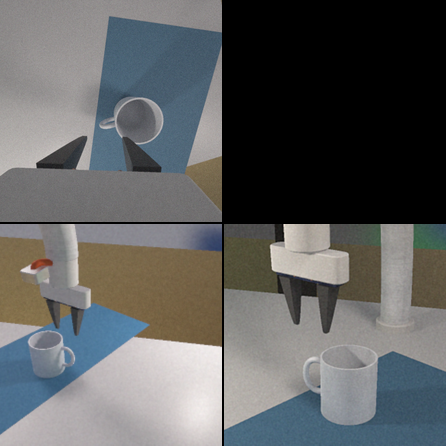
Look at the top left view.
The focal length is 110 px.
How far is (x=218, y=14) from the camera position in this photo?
258mm

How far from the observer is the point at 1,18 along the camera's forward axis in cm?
25.8

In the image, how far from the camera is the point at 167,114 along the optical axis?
29.4 centimetres

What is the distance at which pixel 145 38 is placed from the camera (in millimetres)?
265

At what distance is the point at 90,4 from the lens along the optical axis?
25.4 cm

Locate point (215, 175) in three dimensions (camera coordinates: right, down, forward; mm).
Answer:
(1048, 644, 1090)

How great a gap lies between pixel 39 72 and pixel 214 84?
18.29 inches

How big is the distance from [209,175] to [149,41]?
4.834 feet

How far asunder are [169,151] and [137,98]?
0.22 meters

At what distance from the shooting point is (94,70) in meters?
0.28

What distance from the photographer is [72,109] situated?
29.3cm

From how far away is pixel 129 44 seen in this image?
0.27 m

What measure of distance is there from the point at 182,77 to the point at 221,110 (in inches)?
5.58

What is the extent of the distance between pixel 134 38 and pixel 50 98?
0.27 meters

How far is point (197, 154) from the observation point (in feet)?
1.03

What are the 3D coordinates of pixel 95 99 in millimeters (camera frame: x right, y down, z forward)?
(-44, -33, 289)

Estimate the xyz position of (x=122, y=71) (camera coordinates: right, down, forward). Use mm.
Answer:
(29, -104, 277)

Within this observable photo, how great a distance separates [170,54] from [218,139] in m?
0.27
